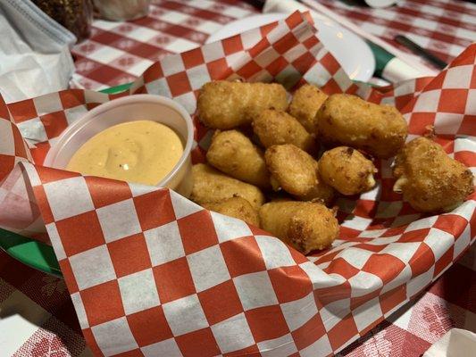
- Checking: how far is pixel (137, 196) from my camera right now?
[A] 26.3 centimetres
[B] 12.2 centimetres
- [A]
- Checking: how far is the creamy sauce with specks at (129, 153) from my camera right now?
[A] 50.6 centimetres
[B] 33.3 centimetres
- [B]
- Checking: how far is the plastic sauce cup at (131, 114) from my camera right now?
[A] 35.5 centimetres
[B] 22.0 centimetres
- [A]
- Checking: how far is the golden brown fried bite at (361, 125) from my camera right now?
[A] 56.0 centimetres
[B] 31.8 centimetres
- [B]
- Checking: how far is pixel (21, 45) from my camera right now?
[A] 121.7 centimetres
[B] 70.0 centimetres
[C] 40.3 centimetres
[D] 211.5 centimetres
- [C]
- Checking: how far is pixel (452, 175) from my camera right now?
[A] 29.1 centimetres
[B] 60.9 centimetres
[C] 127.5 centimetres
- [A]
